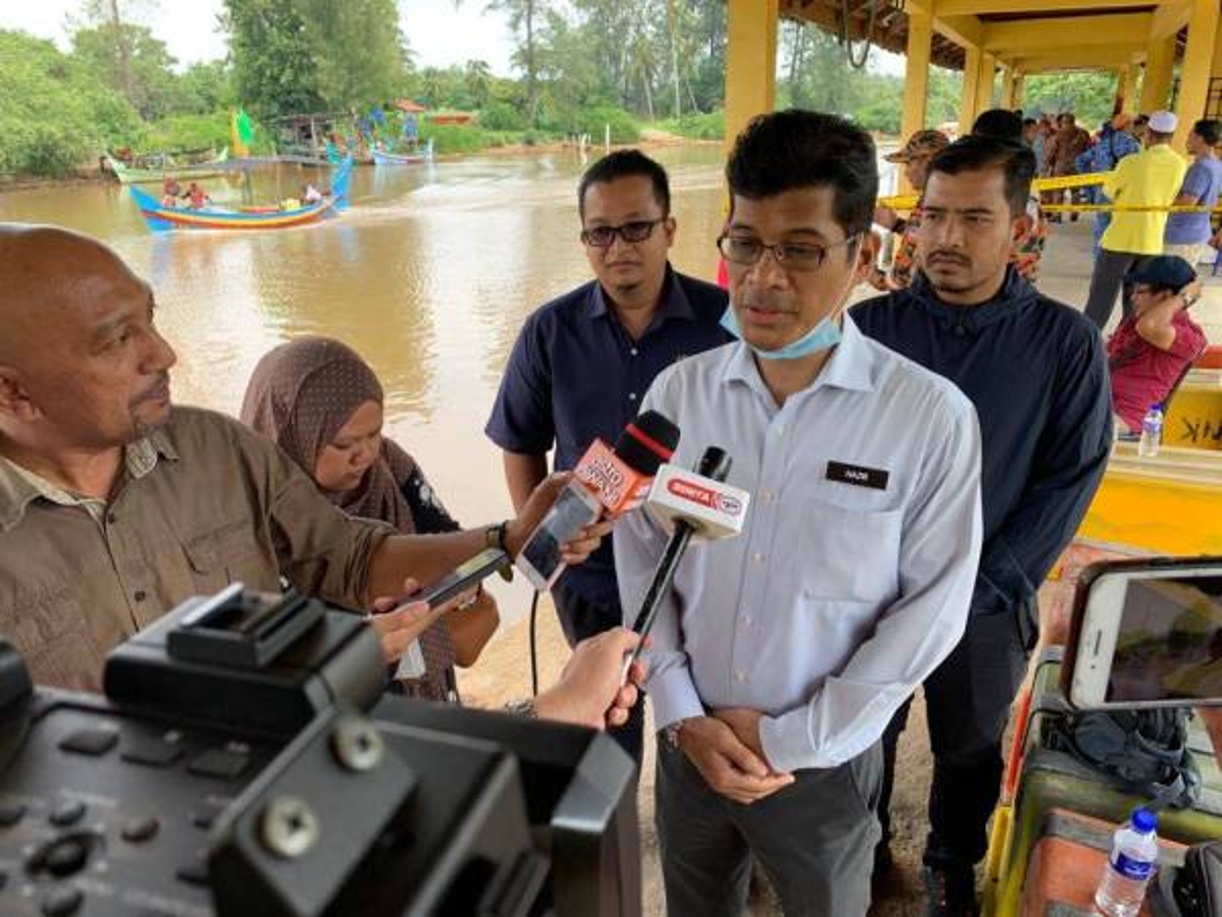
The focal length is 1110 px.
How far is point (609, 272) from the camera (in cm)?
159.7
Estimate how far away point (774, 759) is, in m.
1.091
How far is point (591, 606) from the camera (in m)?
1.622
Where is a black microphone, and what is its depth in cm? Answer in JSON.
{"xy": [673, 557], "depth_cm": 95.3}
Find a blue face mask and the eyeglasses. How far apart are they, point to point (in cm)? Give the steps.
Blue face mask: pixel (793, 349), depth ≈ 111.5 cm
Eyeglasses: pixel (779, 251), depth ≈ 110.2 cm
Gap across the image ≈ 9.8 cm
Depth gap = 111.5 - 110.2 = 1.3 cm
Total distance = √(gap across the image² + depth gap²) = √(9.8² + 1.3²) = 9.9 cm
